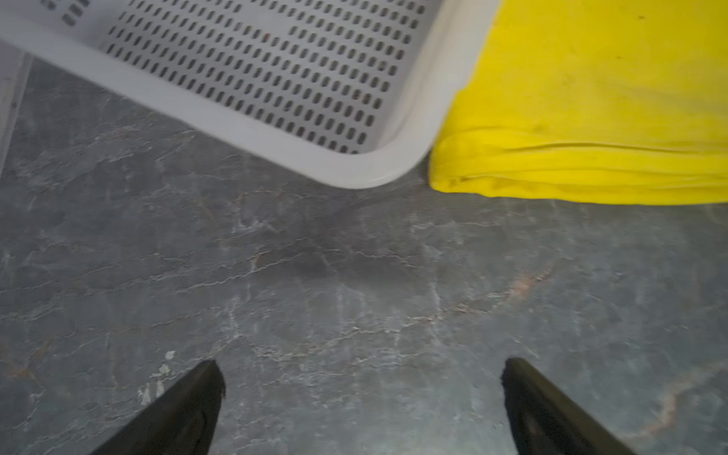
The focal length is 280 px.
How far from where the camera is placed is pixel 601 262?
21.6 centimetres

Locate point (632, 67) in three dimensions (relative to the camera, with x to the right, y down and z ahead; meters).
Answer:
(0.211, -0.118, 0.225)

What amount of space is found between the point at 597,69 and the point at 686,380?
21.5cm

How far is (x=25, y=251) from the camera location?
216 millimetres

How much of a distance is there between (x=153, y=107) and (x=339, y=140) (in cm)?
12.6

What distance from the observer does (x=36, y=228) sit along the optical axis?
21.9 centimetres

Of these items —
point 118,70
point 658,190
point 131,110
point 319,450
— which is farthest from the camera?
point 131,110

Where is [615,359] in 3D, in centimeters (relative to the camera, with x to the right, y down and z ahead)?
(17.2, 8.4, 20.3)

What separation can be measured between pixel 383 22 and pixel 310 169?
196 millimetres

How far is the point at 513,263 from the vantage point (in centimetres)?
21.5

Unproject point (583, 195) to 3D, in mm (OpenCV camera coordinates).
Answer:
(167, -23, 222)

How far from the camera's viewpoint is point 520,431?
0.09m

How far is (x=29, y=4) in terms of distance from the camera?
0.21 metres

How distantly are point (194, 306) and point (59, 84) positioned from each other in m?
0.23

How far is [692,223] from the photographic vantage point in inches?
8.75

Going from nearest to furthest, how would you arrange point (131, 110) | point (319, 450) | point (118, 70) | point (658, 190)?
point (118, 70) → point (319, 450) → point (658, 190) → point (131, 110)

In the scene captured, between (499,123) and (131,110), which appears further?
(131,110)

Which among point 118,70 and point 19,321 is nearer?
point 118,70

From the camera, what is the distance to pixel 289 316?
0.681 ft

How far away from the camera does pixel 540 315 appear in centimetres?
20.8

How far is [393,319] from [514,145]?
0.460 feet

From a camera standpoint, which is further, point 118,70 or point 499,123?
point 499,123

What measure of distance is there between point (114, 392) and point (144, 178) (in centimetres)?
14.7
